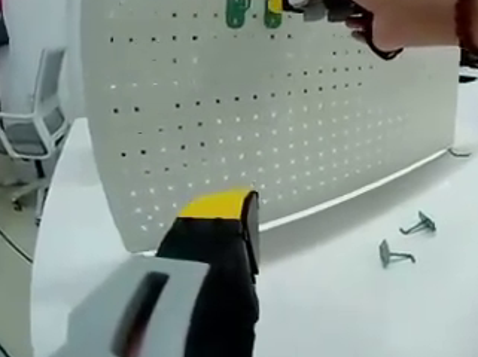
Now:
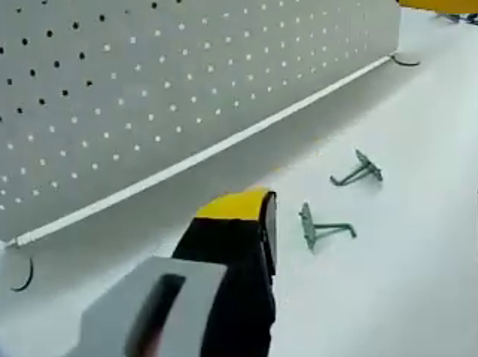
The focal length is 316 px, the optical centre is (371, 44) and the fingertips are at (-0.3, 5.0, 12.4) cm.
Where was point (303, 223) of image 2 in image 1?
[380, 252]
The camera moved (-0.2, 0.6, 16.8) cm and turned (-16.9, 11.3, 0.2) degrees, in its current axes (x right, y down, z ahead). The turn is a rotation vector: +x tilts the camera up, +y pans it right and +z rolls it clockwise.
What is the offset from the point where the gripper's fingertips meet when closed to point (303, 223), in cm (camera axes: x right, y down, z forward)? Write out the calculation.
Match in image 1: (380, 252)
Lens distortion: too large to triangulate
Depth ≈ 23.3 cm
Right of the camera ≈ -5.9 cm
Down from the camera ≈ 15.3 cm
Offset = (right, down, depth) − fingertips = (-5.9, 15.3, 23.3) − (-0.3, 5.0, 12.4) = (-5.6, 10.3, 10.9) cm
Would the fingertips close on that exact spot? no
